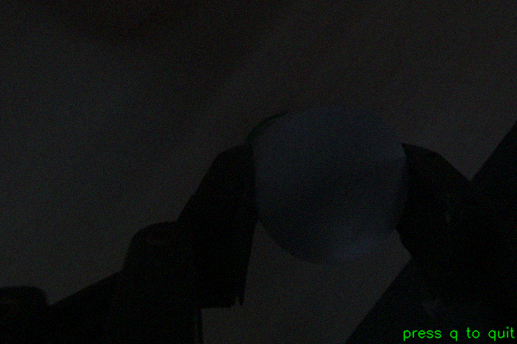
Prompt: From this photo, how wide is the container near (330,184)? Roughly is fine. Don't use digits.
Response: four centimetres

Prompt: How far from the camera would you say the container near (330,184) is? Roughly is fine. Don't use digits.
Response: nine centimetres

